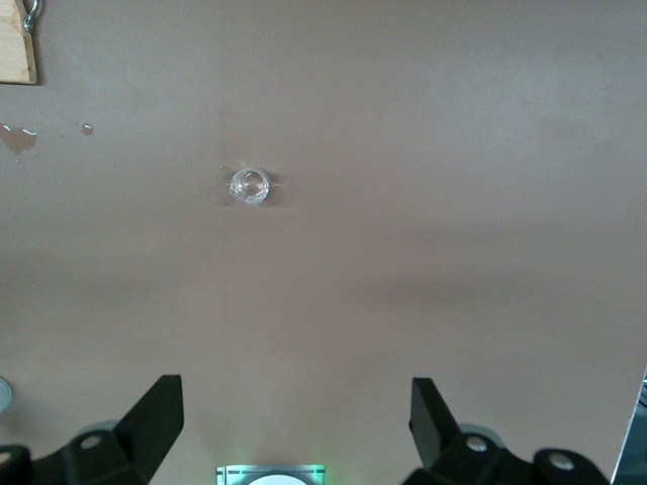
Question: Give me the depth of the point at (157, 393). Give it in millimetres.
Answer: 132 mm

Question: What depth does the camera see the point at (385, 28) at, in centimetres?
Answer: 53.0 cm

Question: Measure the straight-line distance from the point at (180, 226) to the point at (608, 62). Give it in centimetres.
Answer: 67.1 cm

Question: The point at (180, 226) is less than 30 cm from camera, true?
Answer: no

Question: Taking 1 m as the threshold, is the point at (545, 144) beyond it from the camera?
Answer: no

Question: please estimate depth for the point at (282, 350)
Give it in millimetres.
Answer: 648 mm

